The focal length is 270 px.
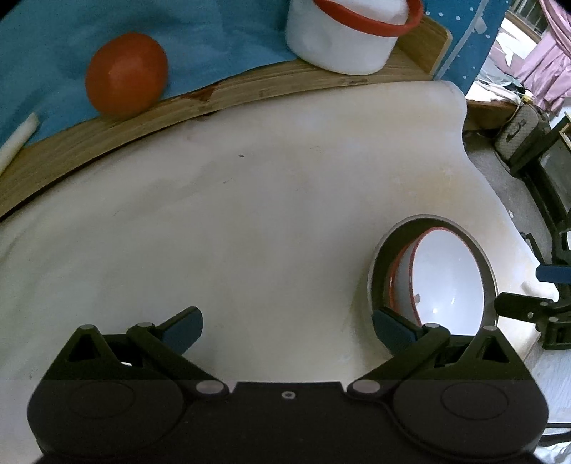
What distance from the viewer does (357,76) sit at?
0.737 feet

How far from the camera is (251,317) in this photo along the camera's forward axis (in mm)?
190

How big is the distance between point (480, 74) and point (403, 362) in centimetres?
192.3

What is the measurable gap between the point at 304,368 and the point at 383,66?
293mm

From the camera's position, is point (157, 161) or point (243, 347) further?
point (157, 161)

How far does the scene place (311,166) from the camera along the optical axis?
0.818ft

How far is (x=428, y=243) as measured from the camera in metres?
0.152

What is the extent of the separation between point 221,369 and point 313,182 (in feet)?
0.579

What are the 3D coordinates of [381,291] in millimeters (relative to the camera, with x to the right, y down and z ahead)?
(60, 30, 164)

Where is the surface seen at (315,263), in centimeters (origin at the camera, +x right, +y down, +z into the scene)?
(2.2, 1.5, 21.3)

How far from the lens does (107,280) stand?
18.3 cm

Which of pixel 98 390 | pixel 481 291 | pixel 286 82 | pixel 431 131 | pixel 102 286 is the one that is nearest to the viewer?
pixel 98 390

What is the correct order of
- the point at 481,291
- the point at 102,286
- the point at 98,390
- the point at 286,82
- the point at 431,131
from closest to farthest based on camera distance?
the point at 98,390, the point at 481,291, the point at 102,286, the point at 286,82, the point at 431,131

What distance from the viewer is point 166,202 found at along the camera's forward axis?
217 mm

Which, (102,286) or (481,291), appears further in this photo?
(102,286)

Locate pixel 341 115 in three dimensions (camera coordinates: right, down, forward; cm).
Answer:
(5.7, -13.6, 25.5)

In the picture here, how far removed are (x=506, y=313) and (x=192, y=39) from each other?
350 millimetres

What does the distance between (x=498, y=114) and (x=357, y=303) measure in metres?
1.842

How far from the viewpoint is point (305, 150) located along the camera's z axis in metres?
0.256

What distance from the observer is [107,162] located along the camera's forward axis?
0.691ft

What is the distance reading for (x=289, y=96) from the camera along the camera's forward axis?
23.3 centimetres

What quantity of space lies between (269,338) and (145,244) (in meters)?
0.126

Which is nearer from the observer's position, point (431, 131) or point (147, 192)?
point (147, 192)
